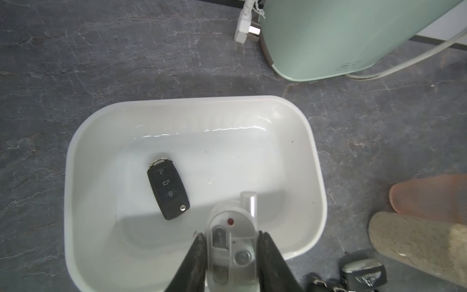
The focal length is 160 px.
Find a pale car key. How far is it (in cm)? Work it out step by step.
Pixel: (231, 227)
Endpoints: (206, 243), (257, 241)
Apparent span = √((257 − 206)² + (243 − 241)²) = 51 px
Actual span ≈ 2.7 cm
Depth = focal length × actual span ÷ apparent span = 160 × 2.7 ÷ 51 = 8.5 cm
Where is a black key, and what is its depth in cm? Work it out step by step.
Pixel: (168, 188)
Endpoints: (156, 161), (179, 215)
Apparent span = √((179 − 156)² + (215 − 161)²) = 59 px
Actual span ≈ 6.8 cm
Depth = focal length × actual span ÷ apparent span = 160 × 6.8 ÷ 59 = 18.4 cm
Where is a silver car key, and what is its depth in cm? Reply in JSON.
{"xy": [222, 238], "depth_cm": 8.6}
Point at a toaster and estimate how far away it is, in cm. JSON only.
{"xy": [341, 38], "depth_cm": 19.3}
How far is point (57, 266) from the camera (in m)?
0.177
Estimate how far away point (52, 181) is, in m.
0.189
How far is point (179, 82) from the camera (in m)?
0.240
